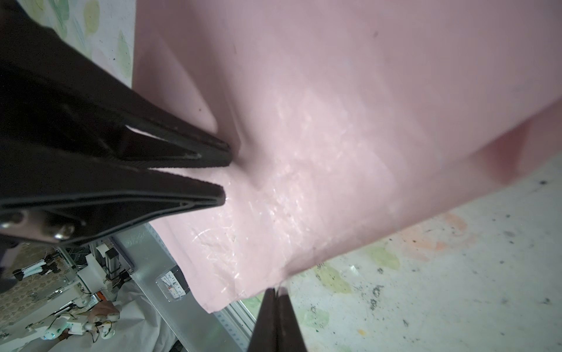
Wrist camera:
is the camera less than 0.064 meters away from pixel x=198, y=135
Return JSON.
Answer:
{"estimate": false}
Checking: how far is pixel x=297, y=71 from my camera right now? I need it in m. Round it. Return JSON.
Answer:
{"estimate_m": 0.06}
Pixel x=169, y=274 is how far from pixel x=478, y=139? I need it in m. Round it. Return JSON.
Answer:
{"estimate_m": 0.46}
